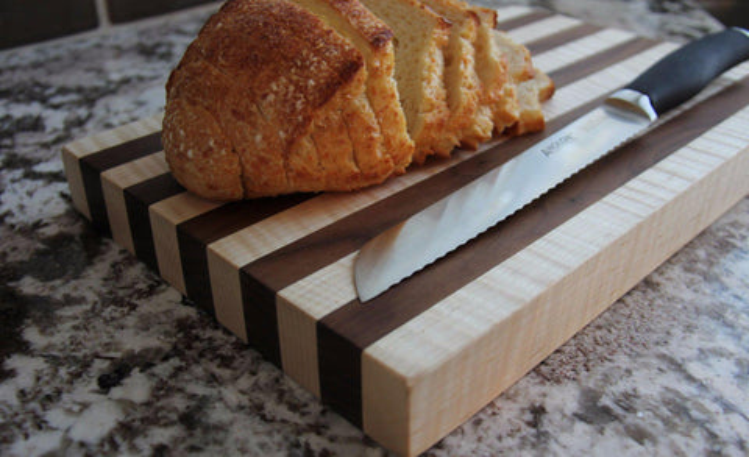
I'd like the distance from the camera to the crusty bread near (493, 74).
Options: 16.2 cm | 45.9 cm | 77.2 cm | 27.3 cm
77.2 cm
